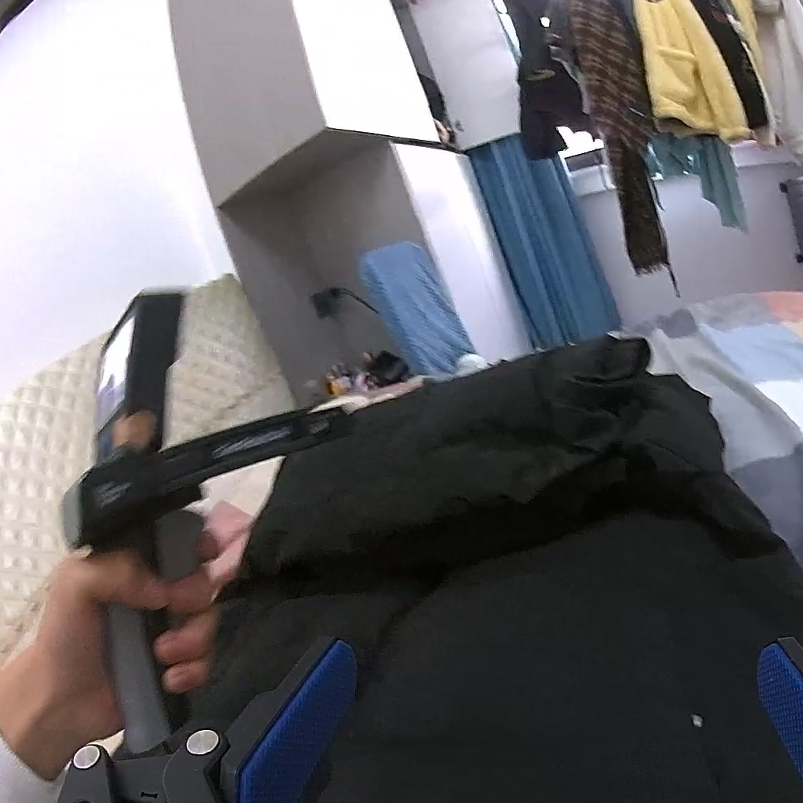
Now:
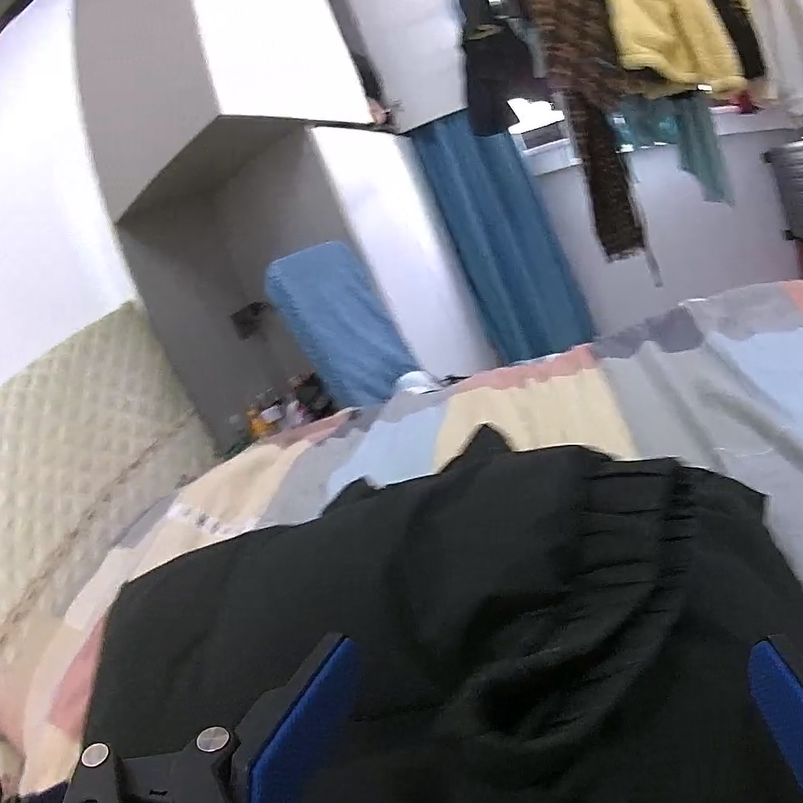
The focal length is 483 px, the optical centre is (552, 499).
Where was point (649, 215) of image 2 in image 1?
[669, 238]
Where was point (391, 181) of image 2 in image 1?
[456, 193]
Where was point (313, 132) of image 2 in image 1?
[395, 147]
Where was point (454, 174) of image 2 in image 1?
[506, 190]
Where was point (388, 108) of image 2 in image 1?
[450, 127]
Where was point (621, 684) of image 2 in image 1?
[620, 403]
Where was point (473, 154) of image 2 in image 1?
[524, 174]
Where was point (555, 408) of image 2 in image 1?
hidden
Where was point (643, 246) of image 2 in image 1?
[666, 263]
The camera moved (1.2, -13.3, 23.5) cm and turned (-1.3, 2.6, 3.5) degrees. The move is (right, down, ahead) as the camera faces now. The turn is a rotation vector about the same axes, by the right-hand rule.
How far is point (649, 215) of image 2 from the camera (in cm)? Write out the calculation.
Match in image 1: (669, 238)
Lens distortion: too large to triangulate
Depth ~ 169.1 cm
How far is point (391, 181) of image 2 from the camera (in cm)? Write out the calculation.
Match in image 1: (456, 193)
Lens distortion: too large to triangulate
Depth ~ 126.1 cm
